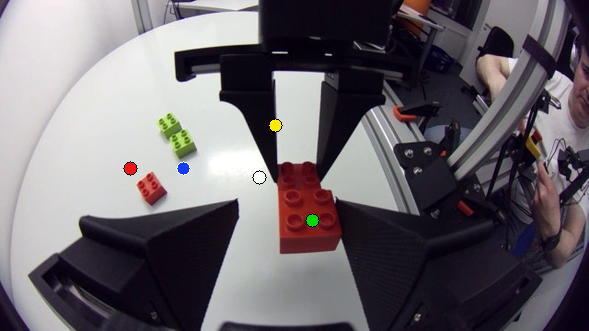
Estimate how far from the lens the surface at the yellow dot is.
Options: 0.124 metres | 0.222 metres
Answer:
0.124 metres
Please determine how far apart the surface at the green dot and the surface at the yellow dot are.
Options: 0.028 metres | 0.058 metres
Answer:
0.058 metres
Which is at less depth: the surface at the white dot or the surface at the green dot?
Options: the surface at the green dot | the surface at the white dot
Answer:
the surface at the green dot
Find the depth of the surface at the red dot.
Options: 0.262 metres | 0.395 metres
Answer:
0.262 metres
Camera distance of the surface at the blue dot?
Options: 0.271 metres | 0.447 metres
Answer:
0.271 metres
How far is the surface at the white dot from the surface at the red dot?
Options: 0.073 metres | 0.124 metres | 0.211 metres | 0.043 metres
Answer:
0.211 metres
